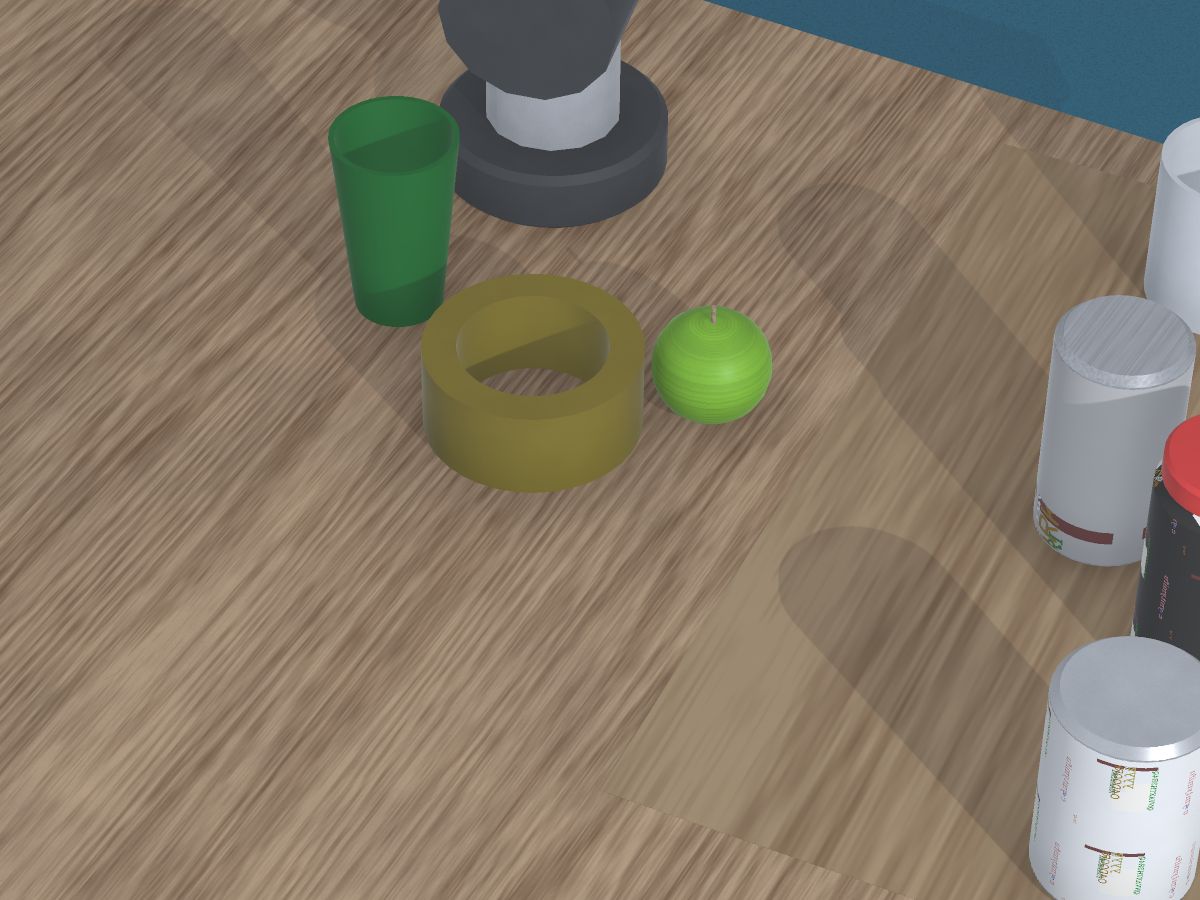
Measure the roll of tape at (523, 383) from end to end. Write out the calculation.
Physical size: about 10.8 cm
Opposite edges: (422, 383), (643, 383)
Apparent size = 643 - 422 = 221 px
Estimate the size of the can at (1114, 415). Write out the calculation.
Physical size: about 13.3 cm
Opposite edges: (1093, 565), (1131, 296)
Apparent size = sqrt((1131 - 1093)^2 + (565 - 296)^2) = 272 px
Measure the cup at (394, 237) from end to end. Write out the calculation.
Physical size: about 11.9 cm
Opposite edges: (394, 96), (394, 326)
Apparent size = 326 - 96 = 230 px
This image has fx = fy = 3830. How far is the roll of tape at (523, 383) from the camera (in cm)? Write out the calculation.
Depth = focal length * physical size / apparent size = 3830 * 10.8 / 221 = 187.2 cm
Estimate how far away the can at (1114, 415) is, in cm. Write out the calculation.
Depth = focal length * physical size / apparent size = 3830 * 13.3 / 272 = 187.3 cm
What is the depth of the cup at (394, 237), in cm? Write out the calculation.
Depth = focal length * physical size / apparent size = 3830 * 11.9 / 230 = 198.2 cm
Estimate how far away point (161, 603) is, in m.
1.82
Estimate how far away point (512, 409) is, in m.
1.85
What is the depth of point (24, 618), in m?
1.81
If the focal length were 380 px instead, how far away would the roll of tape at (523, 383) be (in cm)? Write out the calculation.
Depth = focal length * physical size / apparent size = 380 * 10.8 / 221 = 18.6 cm
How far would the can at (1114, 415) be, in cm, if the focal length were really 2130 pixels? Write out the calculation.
Depth = focal length * physical size / apparent size = 2130 * 13.3 / 272 = 104.2 cm
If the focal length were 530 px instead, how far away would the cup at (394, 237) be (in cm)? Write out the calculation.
Depth = focal length * physical size / apparent size = 530 * 11.9 / 230 = 27.4 cm
